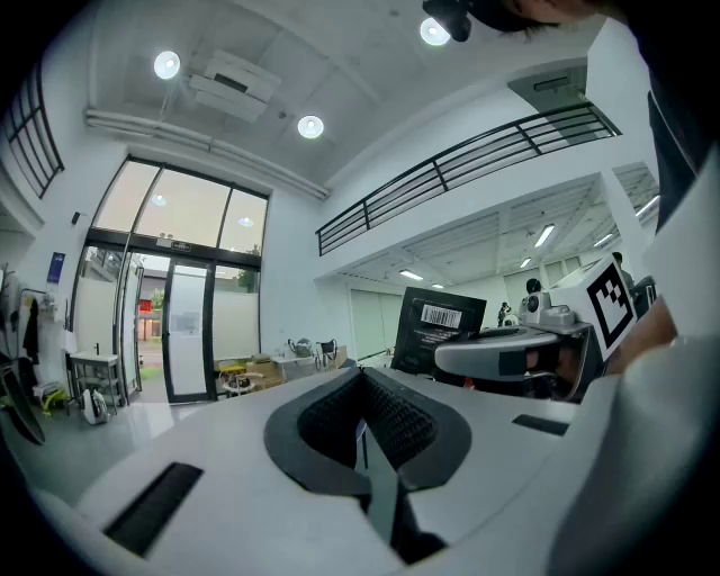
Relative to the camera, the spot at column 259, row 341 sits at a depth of 3501 millimetres.
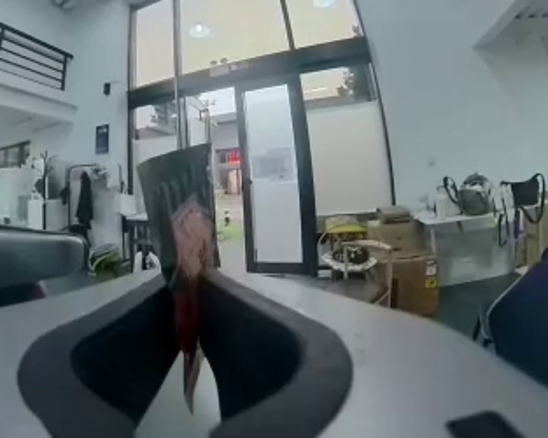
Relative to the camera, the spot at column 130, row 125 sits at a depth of 3998 millimetres.
